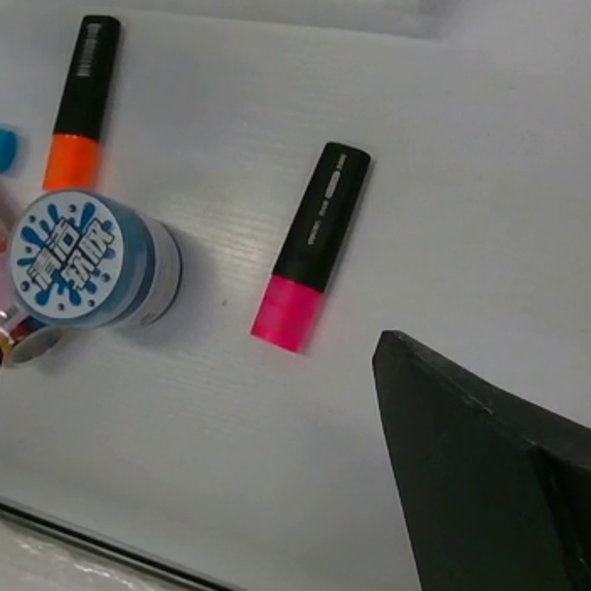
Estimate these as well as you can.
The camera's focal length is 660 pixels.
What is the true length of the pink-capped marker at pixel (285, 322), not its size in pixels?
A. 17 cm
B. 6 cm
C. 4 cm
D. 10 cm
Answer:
D. 10 cm
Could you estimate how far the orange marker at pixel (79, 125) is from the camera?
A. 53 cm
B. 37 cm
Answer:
B. 37 cm
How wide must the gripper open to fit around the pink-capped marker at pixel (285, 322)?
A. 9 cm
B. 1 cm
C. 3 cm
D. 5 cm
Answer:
C. 3 cm
